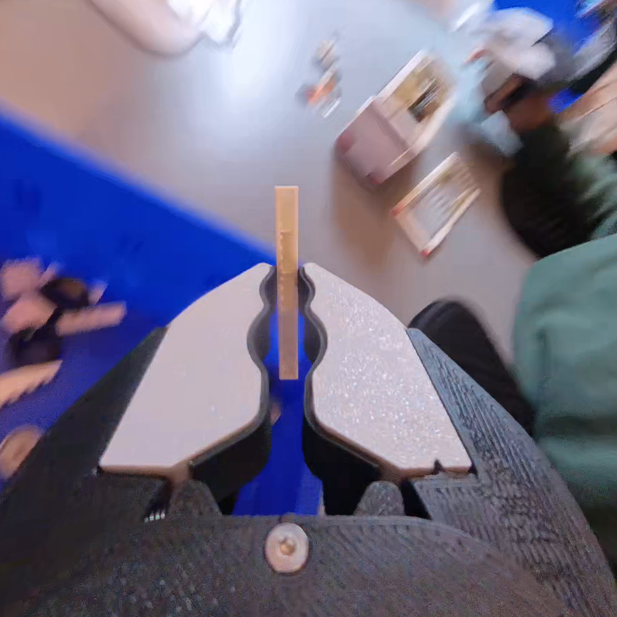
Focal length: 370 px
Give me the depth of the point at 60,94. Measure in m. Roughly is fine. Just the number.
0.24

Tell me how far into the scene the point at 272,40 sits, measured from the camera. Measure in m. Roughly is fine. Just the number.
0.37

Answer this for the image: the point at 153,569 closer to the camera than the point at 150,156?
yes

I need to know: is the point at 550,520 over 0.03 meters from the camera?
yes

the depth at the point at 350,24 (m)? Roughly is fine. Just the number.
0.45

